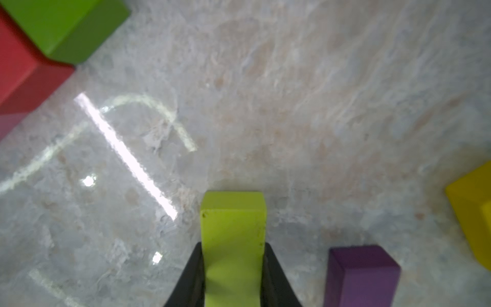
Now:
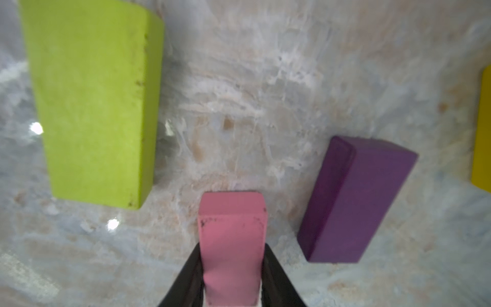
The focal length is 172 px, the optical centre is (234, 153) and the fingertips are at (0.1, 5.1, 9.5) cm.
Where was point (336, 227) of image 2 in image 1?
out of view
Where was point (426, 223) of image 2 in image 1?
[447, 296]
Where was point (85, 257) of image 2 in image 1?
out of view
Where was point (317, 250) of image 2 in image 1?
out of view
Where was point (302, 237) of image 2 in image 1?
out of view
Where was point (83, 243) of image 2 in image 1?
out of view
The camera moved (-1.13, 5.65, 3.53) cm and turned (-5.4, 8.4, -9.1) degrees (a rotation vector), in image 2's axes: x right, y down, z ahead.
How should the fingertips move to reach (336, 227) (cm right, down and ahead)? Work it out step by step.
In image 1: out of view, so can't triangulate
Depth by eye ~ 8.1 cm
Right of the camera ~ 4.8 cm
Down from the camera ~ 3.2 cm
Offset = (right, down, depth) - fingertips = (4.8, 3.2, 8.1) - (0.1, 5.1, 9.5) = (4.7, -1.9, -1.4) cm
Between the fingers? no
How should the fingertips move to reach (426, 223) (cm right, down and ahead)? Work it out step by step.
In image 1: (447, 296)
Lens distortion: small
Corrected for the turn = (447, 296) rotated by (5.4, -8.4, 9.1) degrees = (364, 277)
Shift in x = 364 - 426 = -62 px
Pixels from centre = 364 - 234 = 130 px
Depth = (focal length * move right - pixels from centre * move ahead) / shift = (172 * (-1.13) - 130 * 3.53) / (-62) = (-194.36 - 458.9) / (-62) = -653.26 / (-62) = 10.5 cm
Right of the camera ~ 11.8 cm
Down from the camera ~ 4.0 cm
Offset = (right, down, depth) - fingertips = (11.8, 4.0, 10.5) - (0.1, 5.1, 9.5) = (11.7, -1.1, 1.0) cm
Between the fingers? no
